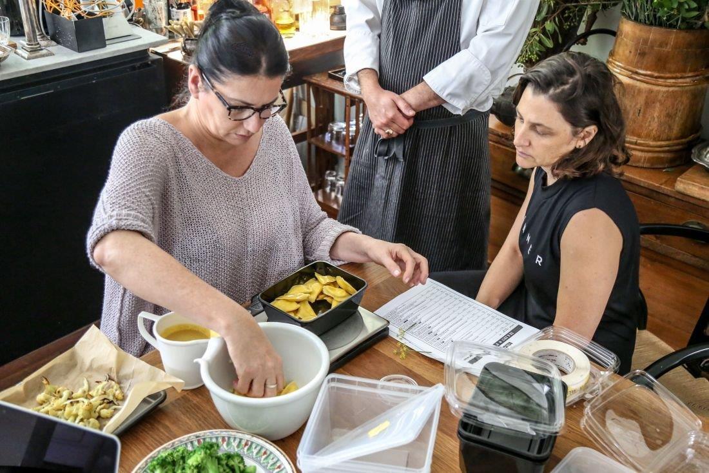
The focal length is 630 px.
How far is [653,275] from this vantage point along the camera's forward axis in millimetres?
2414

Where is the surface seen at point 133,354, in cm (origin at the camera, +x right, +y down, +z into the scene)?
(-50, 27, 143)

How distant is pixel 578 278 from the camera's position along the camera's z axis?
4.84 feet

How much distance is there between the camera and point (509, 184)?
2756 millimetres

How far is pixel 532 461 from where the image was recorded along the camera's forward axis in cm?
86

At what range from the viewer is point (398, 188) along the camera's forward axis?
218 cm

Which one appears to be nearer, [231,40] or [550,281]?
[231,40]

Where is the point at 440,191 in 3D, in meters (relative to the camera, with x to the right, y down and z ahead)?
(0.30, -0.16, 2.19)

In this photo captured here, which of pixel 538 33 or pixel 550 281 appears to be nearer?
pixel 550 281

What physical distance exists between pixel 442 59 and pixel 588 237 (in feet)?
2.78

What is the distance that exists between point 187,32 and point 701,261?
7.24ft

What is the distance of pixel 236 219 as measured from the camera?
1.49m

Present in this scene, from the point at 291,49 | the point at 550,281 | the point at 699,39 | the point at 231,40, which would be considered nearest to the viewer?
the point at 231,40

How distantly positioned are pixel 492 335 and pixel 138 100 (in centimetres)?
181

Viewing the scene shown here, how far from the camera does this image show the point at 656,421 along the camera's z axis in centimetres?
101

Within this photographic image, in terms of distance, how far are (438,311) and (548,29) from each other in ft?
4.86

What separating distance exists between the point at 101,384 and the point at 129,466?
16 centimetres

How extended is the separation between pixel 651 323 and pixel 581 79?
1.35 m

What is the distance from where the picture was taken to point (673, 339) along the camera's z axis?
96.3 inches

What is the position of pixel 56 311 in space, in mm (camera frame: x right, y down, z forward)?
(-1198, 300, 2521)

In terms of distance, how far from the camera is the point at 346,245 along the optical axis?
1.56 m

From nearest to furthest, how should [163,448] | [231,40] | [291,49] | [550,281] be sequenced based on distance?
[163,448]
[231,40]
[550,281]
[291,49]

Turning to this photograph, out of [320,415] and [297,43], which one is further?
[297,43]
